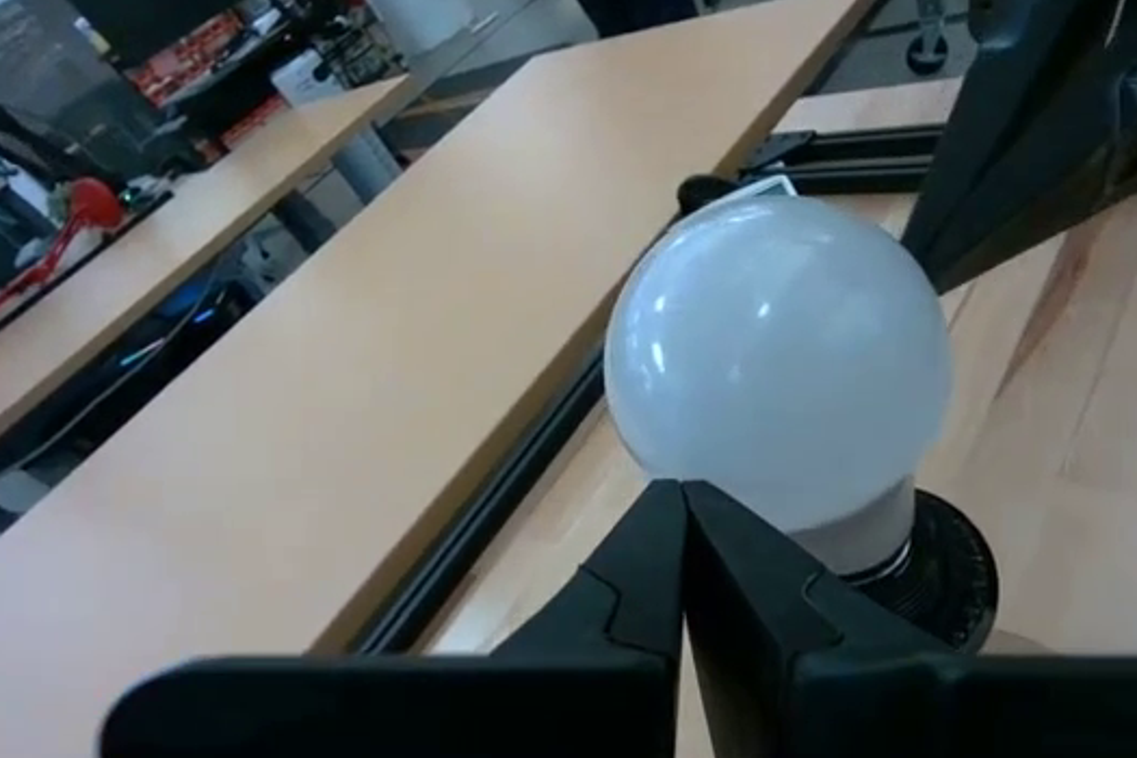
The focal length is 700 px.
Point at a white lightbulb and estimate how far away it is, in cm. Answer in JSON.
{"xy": [778, 349], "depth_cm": 11.5}
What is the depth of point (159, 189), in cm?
231.0
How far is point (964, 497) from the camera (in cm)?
39.2
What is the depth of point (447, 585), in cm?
51.7
